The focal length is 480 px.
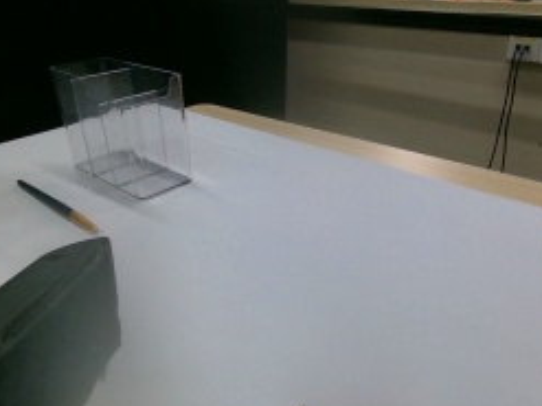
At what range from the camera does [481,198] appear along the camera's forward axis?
16.29 inches

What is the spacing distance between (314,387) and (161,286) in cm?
13.2

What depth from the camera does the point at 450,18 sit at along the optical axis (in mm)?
1080

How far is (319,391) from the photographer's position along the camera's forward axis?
23.6cm

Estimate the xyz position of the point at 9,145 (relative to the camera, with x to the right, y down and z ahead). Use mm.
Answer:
(-307, -67, 580)

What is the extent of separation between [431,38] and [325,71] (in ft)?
1.37

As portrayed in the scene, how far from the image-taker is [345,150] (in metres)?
0.58

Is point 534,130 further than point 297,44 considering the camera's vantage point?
No

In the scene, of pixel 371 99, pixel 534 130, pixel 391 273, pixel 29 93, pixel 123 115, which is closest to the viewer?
pixel 391 273

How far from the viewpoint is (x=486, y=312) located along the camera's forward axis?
0.28m

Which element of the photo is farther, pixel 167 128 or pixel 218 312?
pixel 167 128

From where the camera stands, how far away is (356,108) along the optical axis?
1.75m

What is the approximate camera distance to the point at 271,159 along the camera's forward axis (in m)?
0.52

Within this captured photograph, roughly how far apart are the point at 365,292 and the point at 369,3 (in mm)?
1194

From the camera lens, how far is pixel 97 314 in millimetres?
84

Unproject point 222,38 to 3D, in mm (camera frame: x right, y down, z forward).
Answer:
(-121, -417, 1237)

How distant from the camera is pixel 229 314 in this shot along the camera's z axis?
292 mm

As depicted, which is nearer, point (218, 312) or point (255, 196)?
point (218, 312)

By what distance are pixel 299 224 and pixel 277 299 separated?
0.321ft

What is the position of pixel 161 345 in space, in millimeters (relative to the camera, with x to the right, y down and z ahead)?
(-62, 81, 270)

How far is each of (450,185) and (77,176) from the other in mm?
368

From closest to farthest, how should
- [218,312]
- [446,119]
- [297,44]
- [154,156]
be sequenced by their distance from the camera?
[218,312]
[154,156]
[446,119]
[297,44]

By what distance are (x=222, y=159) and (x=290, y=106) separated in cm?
147.6
